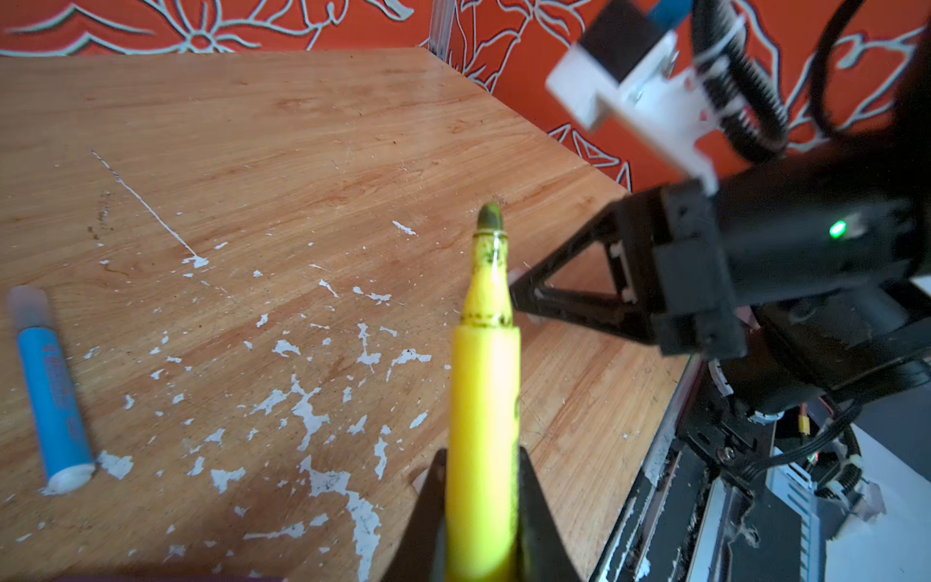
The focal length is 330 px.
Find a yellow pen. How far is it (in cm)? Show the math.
Location: (486, 336)
Edge pixels: (451, 392), (518, 393)
Size in pixels = √((518 - 451)² + (393 - 392)²) = 67 px
Actual size ≈ 1.3 cm
Depth = focal length · actual size / size in pixels = 330 · 1.3 / 67 = 6.4 cm
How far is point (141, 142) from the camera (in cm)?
32.8
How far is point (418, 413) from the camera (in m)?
0.235
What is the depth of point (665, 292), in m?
0.136
